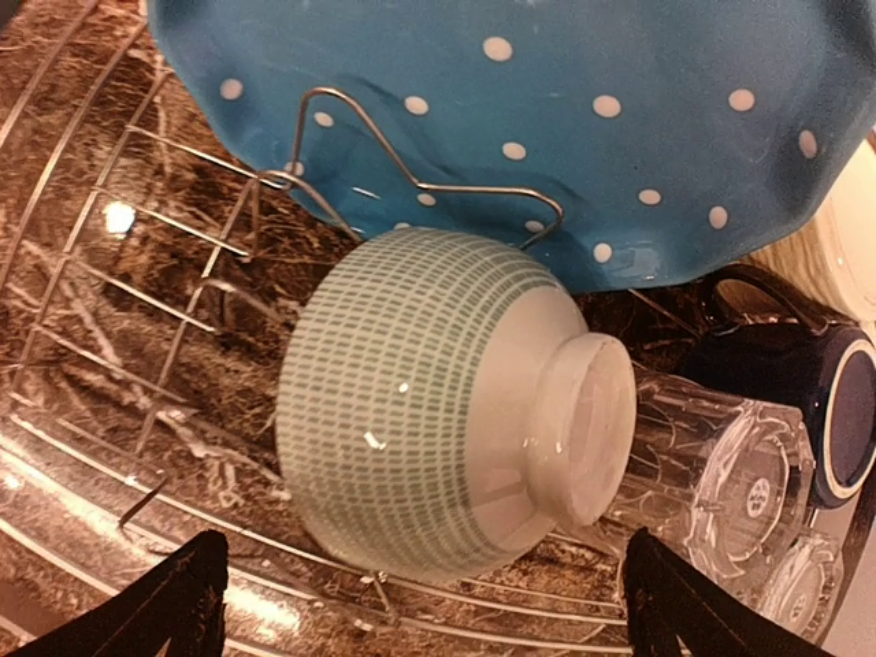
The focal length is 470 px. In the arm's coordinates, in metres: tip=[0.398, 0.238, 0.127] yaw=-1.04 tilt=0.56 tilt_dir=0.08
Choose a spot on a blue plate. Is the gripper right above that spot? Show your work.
Blue plate: pixel (689, 129)
Where the gripper would land: (415, 549)
Offset right in the picture ≈ 0.069 m
Offset up in the picture ≈ 0.106 m
Picture right, in the arm's axes = (cos(yaw), sin(yaw)) = (cos(-1.04), sin(-1.04)) = (0.506, -0.862)
Picture up, in the arm's axes = (-sin(yaw), cos(yaw)) = (0.862, 0.506)
Move = offset right × picture right + offset up × picture up = 0.069 × (0.506, -0.862) + 0.106 × (0.862, 0.506) = (0.126, -0.006) m
Target = tip + move = (0.398, 0.238) + (0.126, -0.006) = (0.524, 0.232) m
Distance to move = √(0.126² + (-0.006)²) = 0.126 m
Lined up (within 0.02 m)? 0.126 ≥ 0.02, so no
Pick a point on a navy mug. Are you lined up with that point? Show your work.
Navy mug: pixel (810, 363)
Where the gripper would land: (415, 549)
Offset right in the picture ≈ 0.160 m
Offset up in the picture ≈ 0.041 m
Picture right, in the arm's axes = (cos(yaw), sin(yaw)) = (cos(-1.04), sin(-1.04)) = (0.506, -0.862)
Picture up, in the arm's axes = (-sin(yaw), cos(yaw)) = (0.862, 0.506)
Move = offset right × picture right + offset up × picture up = 0.160 × (0.506, -0.862) + 0.041 × (0.862, 0.506) = (0.116, -0.117) m
Target = tip + move = (0.398, 0.238) + (0.116, -0.117) = (0.514, 0.121) m
Distance to move = √(0.116² + (-0.117)²) = 0.165 m
Lined up (within 0.02 m)? 0.165 ≥ 0.02, so no
